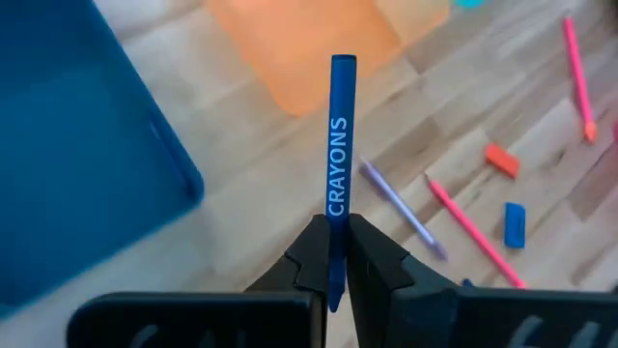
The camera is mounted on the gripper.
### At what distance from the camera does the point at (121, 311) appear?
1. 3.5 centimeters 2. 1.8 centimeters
1

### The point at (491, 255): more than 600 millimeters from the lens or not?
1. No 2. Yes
1

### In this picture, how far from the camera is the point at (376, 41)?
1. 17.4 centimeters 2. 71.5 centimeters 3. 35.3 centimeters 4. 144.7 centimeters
3

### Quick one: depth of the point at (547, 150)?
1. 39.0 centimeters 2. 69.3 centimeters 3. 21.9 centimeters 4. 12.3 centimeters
1

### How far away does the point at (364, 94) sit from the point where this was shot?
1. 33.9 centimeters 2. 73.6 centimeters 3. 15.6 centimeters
1

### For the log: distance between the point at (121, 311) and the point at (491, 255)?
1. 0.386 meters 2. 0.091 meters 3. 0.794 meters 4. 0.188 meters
1

